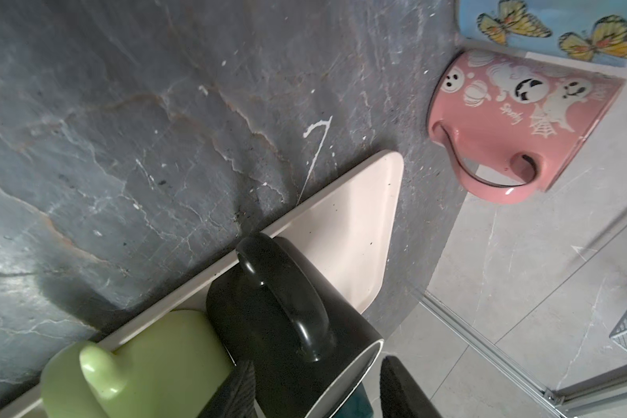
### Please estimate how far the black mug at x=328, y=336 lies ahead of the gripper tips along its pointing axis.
I'd say 32 millimetres.

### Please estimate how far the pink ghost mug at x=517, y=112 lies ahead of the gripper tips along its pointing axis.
I'd say 158 millimetres.

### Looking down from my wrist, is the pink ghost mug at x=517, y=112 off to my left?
No

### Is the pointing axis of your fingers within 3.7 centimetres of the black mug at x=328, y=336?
Yes

